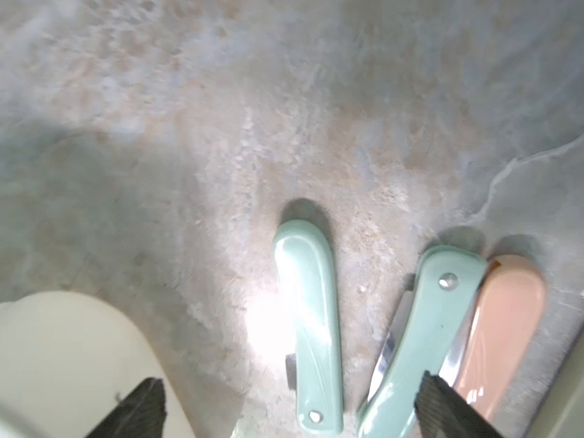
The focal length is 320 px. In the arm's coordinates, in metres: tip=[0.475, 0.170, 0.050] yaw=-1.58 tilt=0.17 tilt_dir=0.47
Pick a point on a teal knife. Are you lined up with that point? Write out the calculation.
Teal knife: pixel (303, 257)
Going straight down, the gripper lands at: (292, 316)
Error right in the image ≈ 0.004 m
Error up in the image ≈ 0.025 m
Image right, in the arm's axes = (cos(yaw), sin(yaw)) = (cos(-1.58), sin(-1.58)) = (-0.009, -1.000)
Image up, in the arm's axes = (-sin(yaw), cos(yaw)) = (1.000, -0.009)
Move = error right × image right + error up × image up = 0.004 × (-0.009, -1.000) + 0.025 × (1.000, -0.009) = (0.025, -0.004) m
New position = tip + move = (0.475, 0.170) + (0.025, -0.004) = (0.500, 0.166) m
Distance to move = √(0.025² + (-0.004)²) = 0.025 m
Lined up (within 0.02 m)? 0.025 ≥ 0.02, so no
